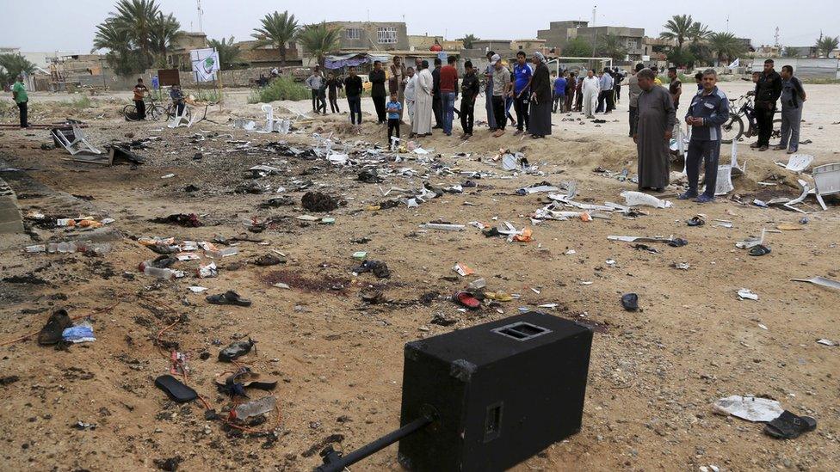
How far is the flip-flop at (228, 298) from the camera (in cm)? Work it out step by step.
Edge pixels: (205, 298), (251, 301)
Actual span parallel to the image plane ≈ 32.2 cm
Span in the image = √((251 − 205)² + (301 − 298)²) = 46 px
Focal length ≈ 650 px
Distance from the camera = focal length × actual span / span in the image = 650 × 32.2 / 46 = 455.0 cm
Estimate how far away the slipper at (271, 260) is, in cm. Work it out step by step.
Edge pixels: (252, 262), (283, 258)
Actual span parallel to the image plane ≈ 27.6 cm
Span in the image = √((283 − 252)² + (262 − 258)²) = 31 px
Distance from the camera = focal length × actual span / span in the image = 650 × 27.6 / 31 = 578.7 cm
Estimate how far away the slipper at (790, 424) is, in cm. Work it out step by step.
Edge pixels: (764, 430), (816, 422)
Actual span parallel to the image plane ≈ 26.8 cm
Span in the image = √((816 − 764)² + (430 − 422)²) = 53 px
Distance from the camera = focal length × actual span / span in the image = 650 × 26.8 / 53 = 328.7 cm
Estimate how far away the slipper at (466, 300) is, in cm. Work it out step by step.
Edge pixels: (456, 294), (481, 307)
Actual span parallel to the image plane ≈ 20.9 cm
Span in the image = √((481 − 456)² + (307 − 294)²) = 28 px
Distance from the camera = focal length × actual span / span in the image = 650 × 20.9 / 28 = 485.2 cm
